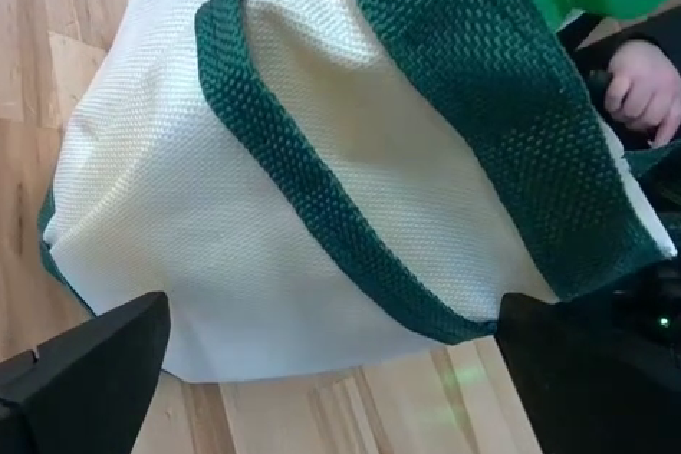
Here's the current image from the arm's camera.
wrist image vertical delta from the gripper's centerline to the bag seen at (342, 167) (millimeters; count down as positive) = -38
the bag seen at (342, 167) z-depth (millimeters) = 92
